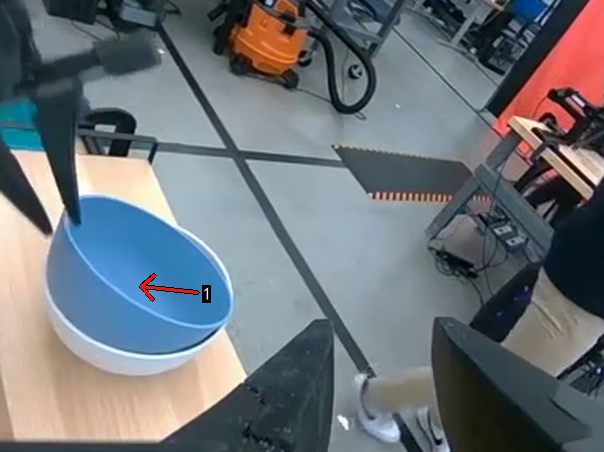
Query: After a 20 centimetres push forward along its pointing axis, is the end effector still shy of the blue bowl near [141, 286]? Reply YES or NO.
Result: YES
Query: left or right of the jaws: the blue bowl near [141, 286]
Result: left
